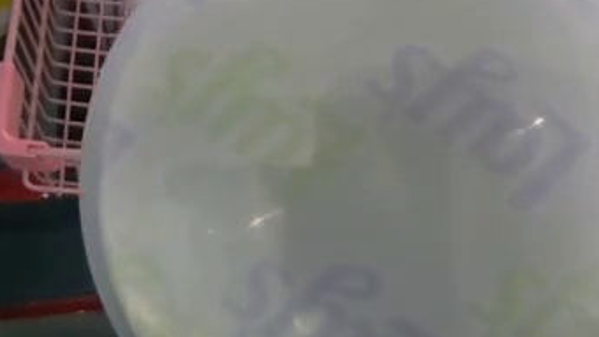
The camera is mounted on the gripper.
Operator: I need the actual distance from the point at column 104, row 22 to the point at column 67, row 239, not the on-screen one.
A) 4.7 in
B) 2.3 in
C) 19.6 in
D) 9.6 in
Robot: C)
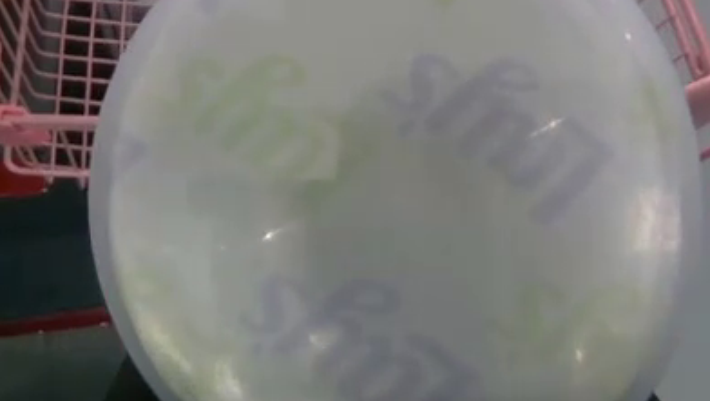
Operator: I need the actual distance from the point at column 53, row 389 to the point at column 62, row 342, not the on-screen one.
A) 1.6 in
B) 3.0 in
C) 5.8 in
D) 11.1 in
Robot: B)
